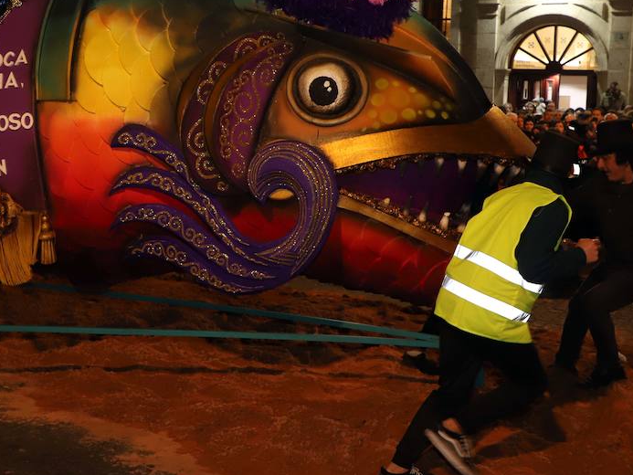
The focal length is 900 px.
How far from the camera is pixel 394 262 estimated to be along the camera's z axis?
4.37 meters

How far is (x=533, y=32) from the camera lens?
18510 millimetres

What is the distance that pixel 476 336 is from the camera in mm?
3795

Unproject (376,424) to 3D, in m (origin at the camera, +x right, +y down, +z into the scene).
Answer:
(0.29, 0.90, 4.48)

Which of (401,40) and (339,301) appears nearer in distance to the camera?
(401,40)

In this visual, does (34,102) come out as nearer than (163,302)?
Yes

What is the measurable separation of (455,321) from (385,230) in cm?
68

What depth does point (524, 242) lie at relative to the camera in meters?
3.68

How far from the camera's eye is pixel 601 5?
17.6 m

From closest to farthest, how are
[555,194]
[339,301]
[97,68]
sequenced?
[555,194]
[97,68]
[339,301]

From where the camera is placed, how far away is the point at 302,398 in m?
4.78

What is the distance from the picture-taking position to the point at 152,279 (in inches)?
275

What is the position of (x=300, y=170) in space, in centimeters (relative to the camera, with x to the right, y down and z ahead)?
(-8, -31, 416)

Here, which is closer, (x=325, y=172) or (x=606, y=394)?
(x=325, y=172)

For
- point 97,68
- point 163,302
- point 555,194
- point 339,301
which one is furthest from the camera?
point 339,301

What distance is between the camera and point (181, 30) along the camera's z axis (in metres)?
4.39

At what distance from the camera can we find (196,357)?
5357 mm

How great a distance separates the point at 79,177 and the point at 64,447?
132 centimetres

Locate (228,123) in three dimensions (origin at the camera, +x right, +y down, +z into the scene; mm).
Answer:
(-417, -541, 4235)

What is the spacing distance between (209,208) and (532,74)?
15.5 metres

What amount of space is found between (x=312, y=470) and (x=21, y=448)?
131cm

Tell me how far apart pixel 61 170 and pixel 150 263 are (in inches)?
27.1

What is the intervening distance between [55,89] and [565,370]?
3.36 m
